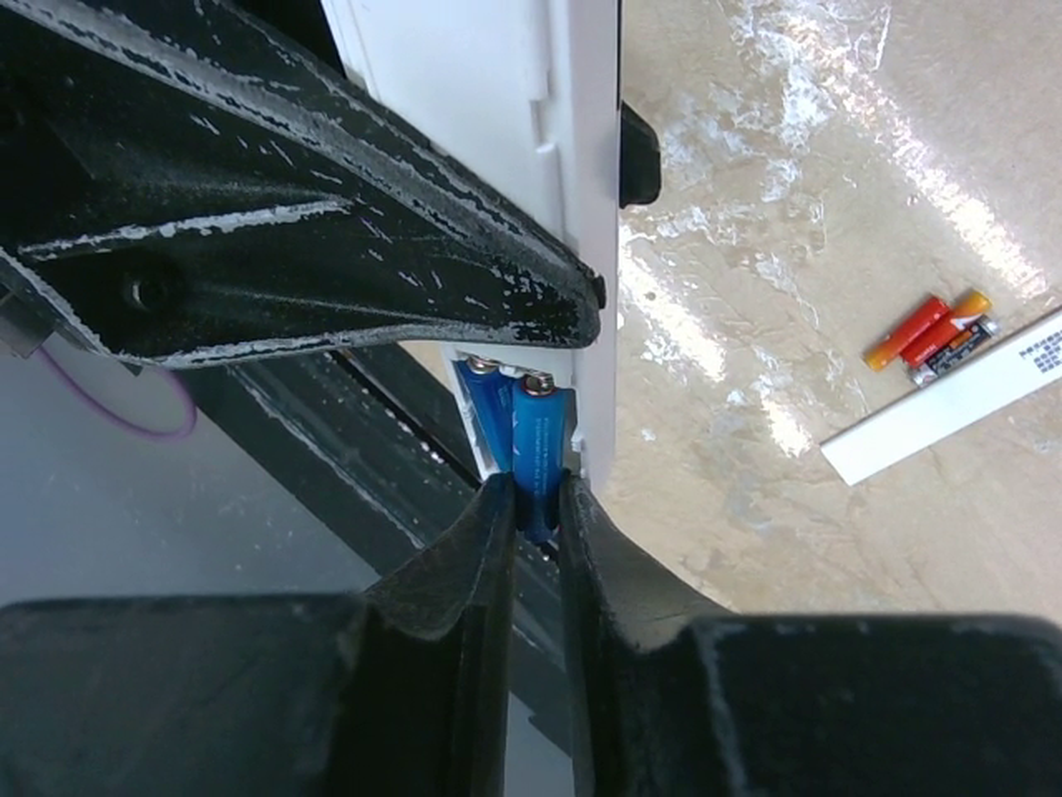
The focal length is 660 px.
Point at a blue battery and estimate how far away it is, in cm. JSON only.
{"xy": [540, 405], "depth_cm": 12.3}
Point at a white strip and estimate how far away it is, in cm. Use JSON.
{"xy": [1023, 364], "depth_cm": 30.3}
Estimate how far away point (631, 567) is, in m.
0.090
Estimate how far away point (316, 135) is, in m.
0.073
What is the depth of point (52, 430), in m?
0.507
